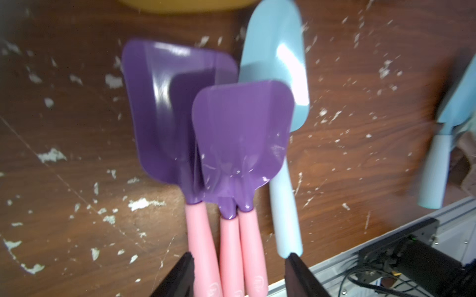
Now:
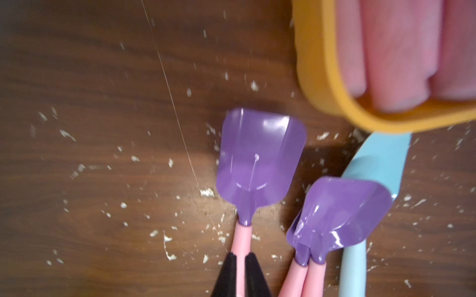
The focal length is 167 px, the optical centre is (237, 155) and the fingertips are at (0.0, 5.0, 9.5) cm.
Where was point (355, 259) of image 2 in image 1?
[281, 192]
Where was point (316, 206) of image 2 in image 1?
[212, 135]
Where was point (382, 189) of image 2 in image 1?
[279, 86]
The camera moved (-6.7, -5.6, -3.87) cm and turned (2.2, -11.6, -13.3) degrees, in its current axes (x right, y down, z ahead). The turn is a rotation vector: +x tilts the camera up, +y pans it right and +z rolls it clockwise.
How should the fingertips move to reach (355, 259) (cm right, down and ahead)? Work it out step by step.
In image 1: (281, 192)
Lens distortion: small
Corrected for the turn = (281, 192) rotated by (-2.2, 11.6, 13.3) degrees = (308, 216)
Parallax in x = 308 - 355 = -47 px
Pixels from centre = 308 - 237 = 71 px
Depth = (focal length × move right - pixels from centre × move ahead) / parallax = (167 × (-6.7) - 71 × (-3.87)) / (-47) = (-1118.9 - (-274.77)) / (-47) = -844.13 / (-47) = 18.0 cm
Right of the camera ≈ 12.8 cm
Down from the camera ≈ 10.5 cm
From the fingertips = (right, down, depth) - fingertips = (12.8, 10.5, 18.0) - (0.0, 5.0, 9.5) = (12.8, 5.5, 8.5) cm
Between the fingers? no
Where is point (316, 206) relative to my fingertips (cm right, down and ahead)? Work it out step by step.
In image 1: (212, 135)
Lens distortion: small
Corrected for the turn = (212, 135) rotated by (-2.2, 11.6, 13.3) degrees = (250, 140)
Parallax in x = 250 - 316 = -66 px
Pixels from centre = 250 - 237 = 13 px
Depth = (focal length × move right - pixels from centre × move ahead) / parallax = (167 × (-6.7) - 13 × (-3.87)) / (-66) = (-1118.9 - (-50.31)) / (-66) = -1068.59 / (-66) = 16.2 cm
Right of the camera ≈ 7.7 cm
Down from the camera ≈ 4.6 cm
From the fingertips = (right, down, depth) - fingertips = (7.7, 4.6, 16.2) - (0.0, 5.0, 9.5) = (7.7, -0.4, 6.7) cm
Between the fingers? no
